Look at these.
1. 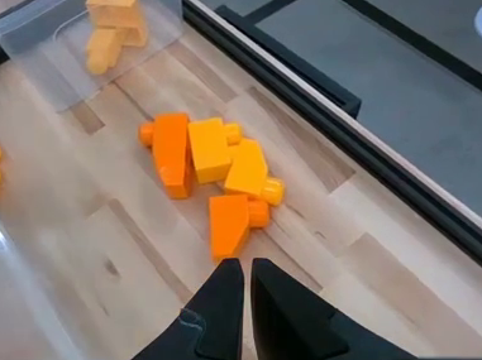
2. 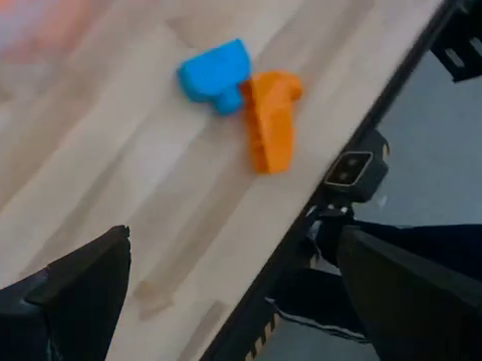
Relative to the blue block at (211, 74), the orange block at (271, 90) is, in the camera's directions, 5.7 centimetres to the right, 1.0 centimetres down and 1.6 centimetres forward.
